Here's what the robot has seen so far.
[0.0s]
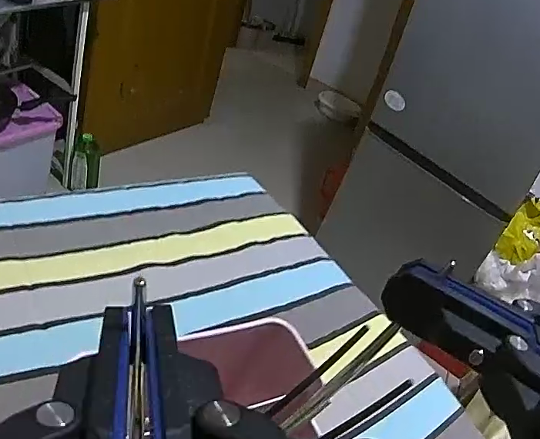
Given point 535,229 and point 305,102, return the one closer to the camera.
point 535,229
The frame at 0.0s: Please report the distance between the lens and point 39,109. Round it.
5 ft
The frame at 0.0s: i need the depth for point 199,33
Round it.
6 ft
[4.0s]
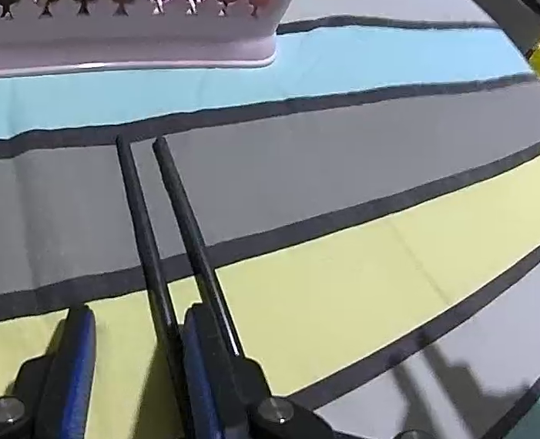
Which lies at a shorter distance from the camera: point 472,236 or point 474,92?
point 472,236
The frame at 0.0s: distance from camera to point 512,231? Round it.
4 ft
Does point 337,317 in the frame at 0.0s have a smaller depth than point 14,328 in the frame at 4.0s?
nope
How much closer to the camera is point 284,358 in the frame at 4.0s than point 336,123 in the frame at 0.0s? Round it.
9 ft
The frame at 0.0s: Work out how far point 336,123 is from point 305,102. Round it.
1 ft
